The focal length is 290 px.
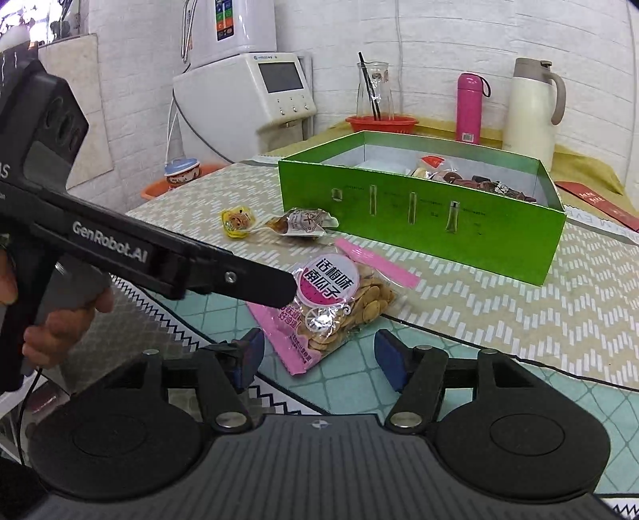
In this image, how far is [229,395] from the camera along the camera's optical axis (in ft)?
0.216

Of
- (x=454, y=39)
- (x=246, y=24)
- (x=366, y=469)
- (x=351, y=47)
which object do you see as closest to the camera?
(x=366, y=469)

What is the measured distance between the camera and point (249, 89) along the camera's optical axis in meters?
0.689

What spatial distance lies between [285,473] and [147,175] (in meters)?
1.173

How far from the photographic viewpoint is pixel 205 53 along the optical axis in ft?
2.359

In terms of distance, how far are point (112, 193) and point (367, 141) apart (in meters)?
0.910

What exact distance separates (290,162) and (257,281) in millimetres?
199

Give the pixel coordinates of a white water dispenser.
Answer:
(244, 92)

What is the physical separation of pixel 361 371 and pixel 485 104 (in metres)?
0.748

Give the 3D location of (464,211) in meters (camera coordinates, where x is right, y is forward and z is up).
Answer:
(0.114, 0.216, 0.039)

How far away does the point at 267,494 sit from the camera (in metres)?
0.035

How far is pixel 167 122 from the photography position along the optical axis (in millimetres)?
946

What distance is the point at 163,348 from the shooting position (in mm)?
181

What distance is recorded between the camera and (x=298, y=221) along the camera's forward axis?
0.275 metres

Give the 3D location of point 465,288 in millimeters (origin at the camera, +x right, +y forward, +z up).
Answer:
(113, 214, -22)

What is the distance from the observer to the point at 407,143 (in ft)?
1.344

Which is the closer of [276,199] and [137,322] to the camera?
[137,322]

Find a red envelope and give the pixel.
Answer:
[599, 200]

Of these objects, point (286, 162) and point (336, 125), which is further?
point (336, 125)
